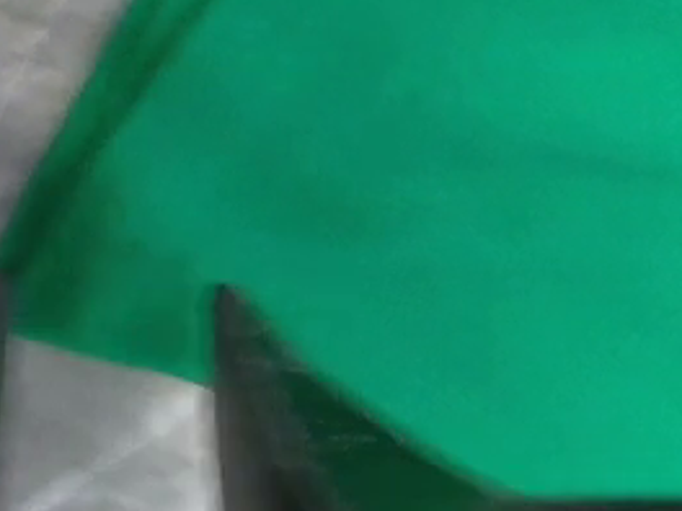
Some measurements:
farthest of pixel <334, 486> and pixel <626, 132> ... pixel <626, 132>
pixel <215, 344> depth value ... 5.4 inches
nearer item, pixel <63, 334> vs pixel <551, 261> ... pixel <63, 334>
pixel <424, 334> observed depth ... 8.1 inches
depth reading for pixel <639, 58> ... 8.0 inches
